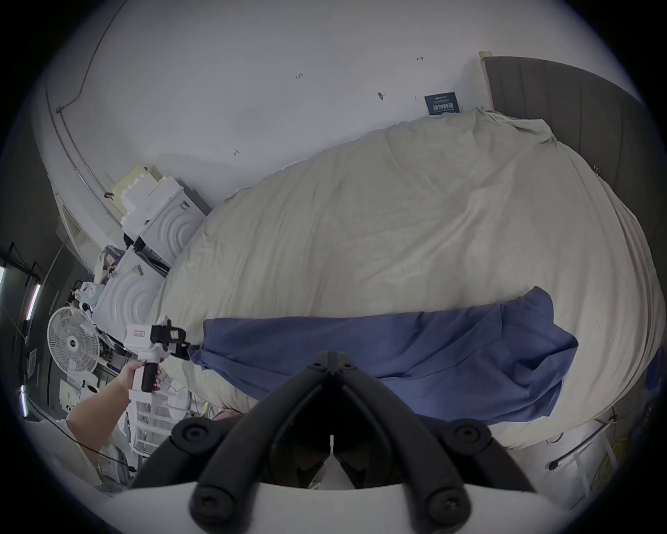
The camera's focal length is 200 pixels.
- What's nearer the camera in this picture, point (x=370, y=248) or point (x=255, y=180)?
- Point (x=370, y=248)
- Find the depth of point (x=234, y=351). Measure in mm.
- 339 mm
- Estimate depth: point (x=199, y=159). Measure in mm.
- 1141 mm
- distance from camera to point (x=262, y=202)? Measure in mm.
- 808 mm
